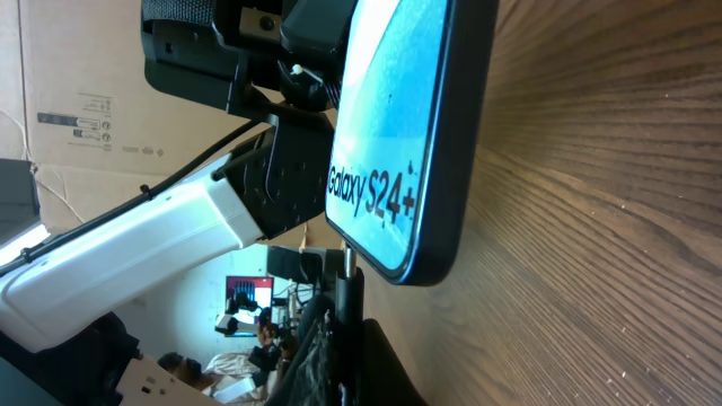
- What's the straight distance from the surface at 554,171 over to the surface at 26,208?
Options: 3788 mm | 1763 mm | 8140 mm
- 3788 mm
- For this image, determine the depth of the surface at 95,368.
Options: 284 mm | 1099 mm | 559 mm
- 284 mm
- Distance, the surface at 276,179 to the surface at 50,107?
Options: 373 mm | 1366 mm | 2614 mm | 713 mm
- 713 mm
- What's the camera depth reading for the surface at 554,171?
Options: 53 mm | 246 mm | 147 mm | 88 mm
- 246 mm
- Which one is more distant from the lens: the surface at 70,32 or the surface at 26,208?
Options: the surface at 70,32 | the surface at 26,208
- the surface at 26,208
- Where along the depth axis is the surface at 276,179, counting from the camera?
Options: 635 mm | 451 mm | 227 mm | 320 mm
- 227 mm
